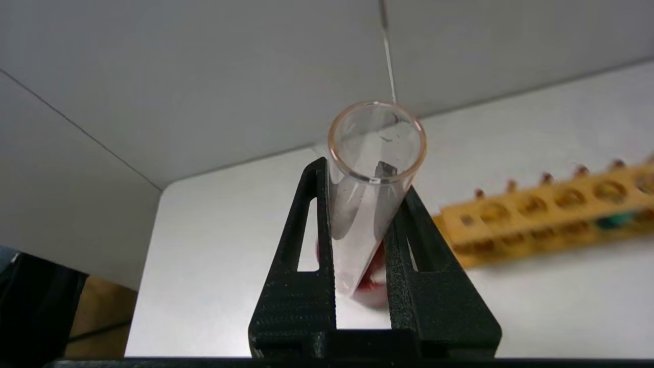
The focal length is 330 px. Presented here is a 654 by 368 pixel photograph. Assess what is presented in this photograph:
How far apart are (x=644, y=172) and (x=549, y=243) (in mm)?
99

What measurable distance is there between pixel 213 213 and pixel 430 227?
446 mm

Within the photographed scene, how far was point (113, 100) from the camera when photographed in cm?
40.9

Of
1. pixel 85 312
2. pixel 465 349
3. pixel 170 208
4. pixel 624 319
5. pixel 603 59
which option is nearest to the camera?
pixel 465 349

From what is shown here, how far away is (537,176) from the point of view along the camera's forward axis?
14.90 inches

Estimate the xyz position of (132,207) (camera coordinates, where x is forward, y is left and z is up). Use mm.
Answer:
(618, 361, -49)

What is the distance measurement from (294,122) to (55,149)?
13.71 inches

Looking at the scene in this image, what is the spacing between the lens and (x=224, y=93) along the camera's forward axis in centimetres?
41.2

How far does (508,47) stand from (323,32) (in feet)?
0.72

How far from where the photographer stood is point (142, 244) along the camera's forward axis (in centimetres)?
74.4

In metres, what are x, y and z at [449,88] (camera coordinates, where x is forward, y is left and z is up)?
(0.430, -0.165, 0.122)

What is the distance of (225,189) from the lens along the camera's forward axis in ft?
1.68

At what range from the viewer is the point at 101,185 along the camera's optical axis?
21.77 inches

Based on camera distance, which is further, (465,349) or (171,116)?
(171,116)

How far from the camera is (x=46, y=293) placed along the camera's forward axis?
0.81m

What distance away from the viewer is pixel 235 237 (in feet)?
1.50

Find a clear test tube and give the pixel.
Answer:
(368, 214)

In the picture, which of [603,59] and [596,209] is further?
[603,59]
